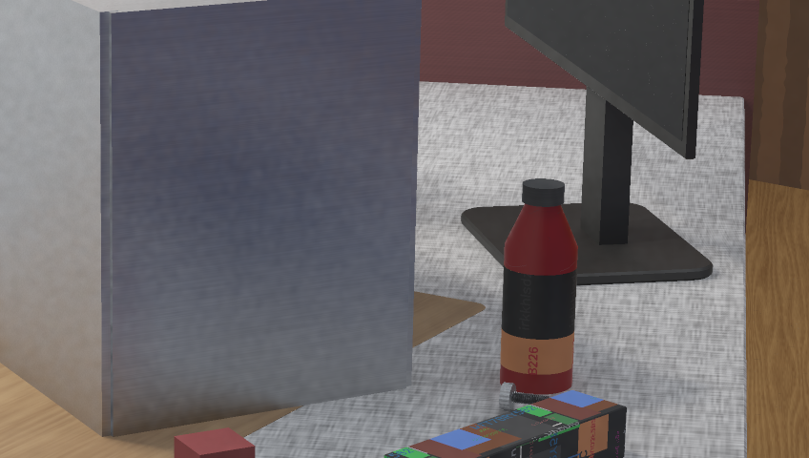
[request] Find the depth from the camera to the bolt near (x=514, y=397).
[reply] 191 centimeters
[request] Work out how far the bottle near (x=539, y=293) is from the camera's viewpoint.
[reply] 192 centimeters
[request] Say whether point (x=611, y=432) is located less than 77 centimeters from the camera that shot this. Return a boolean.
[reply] False
